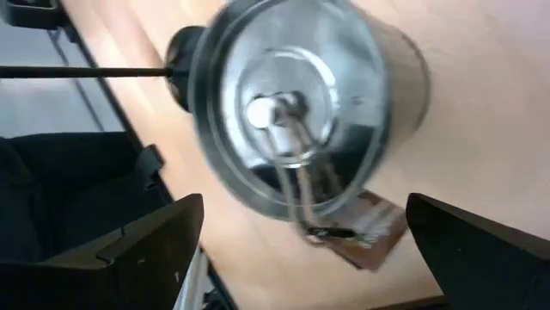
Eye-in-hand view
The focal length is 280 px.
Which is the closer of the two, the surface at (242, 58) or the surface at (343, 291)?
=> The surface at (242, 58).
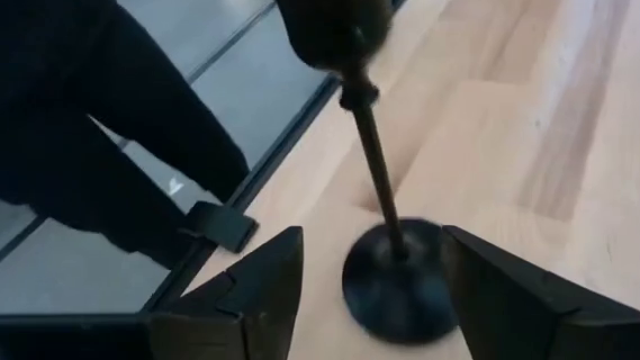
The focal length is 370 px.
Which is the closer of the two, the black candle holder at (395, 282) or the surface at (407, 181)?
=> The black candle holder at (395, 282).
